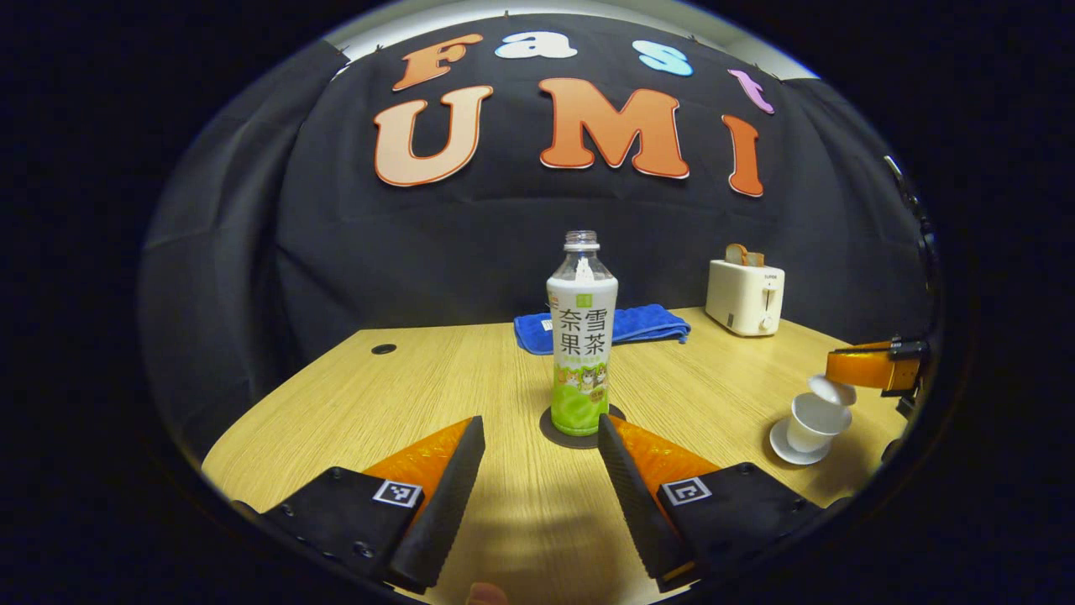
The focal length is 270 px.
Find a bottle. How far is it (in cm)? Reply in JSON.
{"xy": [584, 286], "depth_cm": 22.4}
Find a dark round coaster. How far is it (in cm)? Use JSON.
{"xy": [573, 442], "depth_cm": 25.2}
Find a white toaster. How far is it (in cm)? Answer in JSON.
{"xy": [744, 295], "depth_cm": 47.7}
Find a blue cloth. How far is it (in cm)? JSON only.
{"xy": [647, 322], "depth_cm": 54.8}
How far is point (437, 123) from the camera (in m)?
0.520
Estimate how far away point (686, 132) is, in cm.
52.6
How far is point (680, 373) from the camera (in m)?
0.381
